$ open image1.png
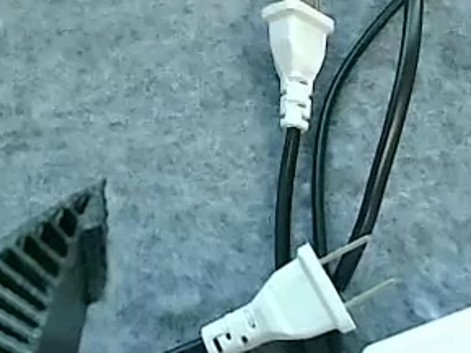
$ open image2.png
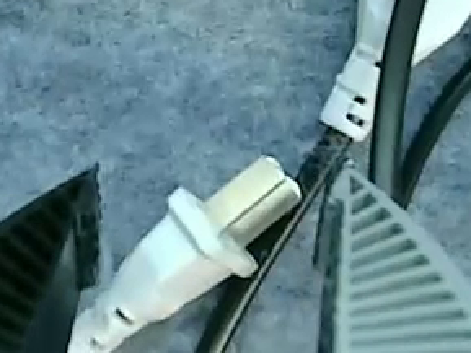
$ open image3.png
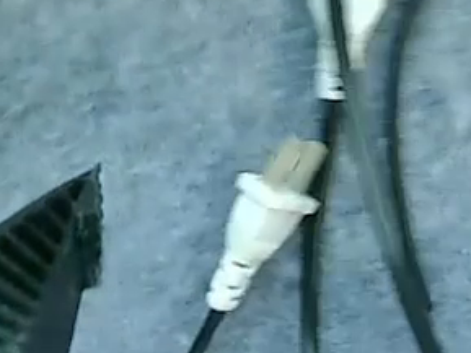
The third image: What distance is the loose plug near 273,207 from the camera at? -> 20.9 cm
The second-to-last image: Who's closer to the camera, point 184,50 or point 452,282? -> point 452,282
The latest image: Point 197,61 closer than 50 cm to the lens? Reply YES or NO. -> YES
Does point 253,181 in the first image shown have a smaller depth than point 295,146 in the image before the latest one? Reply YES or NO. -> NO
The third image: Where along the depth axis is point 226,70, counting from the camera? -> 22.4 cm
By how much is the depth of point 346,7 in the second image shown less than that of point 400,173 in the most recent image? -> 4.9 cm
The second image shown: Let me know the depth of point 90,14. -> 16.2 cm
